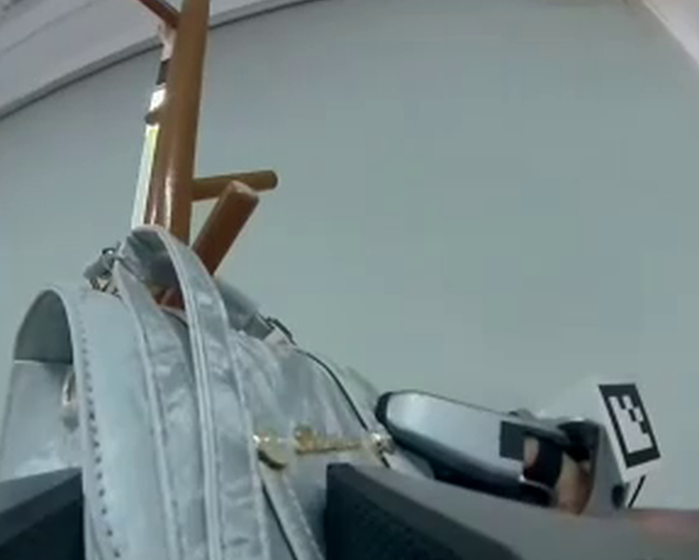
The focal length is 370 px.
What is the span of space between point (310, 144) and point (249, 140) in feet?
0.551

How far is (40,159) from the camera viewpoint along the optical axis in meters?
0.973

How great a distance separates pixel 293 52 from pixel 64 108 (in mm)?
925

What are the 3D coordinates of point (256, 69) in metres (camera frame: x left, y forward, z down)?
(0.248, 1.038, -0.659)

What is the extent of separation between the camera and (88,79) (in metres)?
1.123

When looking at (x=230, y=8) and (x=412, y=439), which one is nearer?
(x=412, y=439)

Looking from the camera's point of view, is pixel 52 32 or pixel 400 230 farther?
pixel 52 32

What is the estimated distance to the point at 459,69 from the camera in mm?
997

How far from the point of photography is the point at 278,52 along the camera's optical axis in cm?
106.3

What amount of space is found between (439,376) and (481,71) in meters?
0.822

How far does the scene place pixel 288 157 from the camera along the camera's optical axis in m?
0.899

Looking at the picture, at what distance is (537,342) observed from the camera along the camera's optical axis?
71.9cm

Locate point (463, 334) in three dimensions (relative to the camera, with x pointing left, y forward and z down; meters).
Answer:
(-0.219, 0.728, 0.102)

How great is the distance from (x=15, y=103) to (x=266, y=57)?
1168 mm

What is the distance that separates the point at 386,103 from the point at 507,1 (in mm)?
697

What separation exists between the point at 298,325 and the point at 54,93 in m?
1.459

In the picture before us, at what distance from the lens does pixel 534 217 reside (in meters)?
0.816

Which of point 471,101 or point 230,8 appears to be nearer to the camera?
point 471,101

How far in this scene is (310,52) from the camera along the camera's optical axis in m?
1.053

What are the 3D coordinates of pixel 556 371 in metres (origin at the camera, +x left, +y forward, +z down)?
(-0.398, 0.699, 0.164)

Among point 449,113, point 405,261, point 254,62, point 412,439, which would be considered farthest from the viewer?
point 254,62

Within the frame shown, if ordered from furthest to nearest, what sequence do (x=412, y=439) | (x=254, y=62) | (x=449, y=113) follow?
(x=254, y=62) > (x=449, y=113) > (x=412, y=439)

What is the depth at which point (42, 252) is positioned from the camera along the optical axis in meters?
0.819
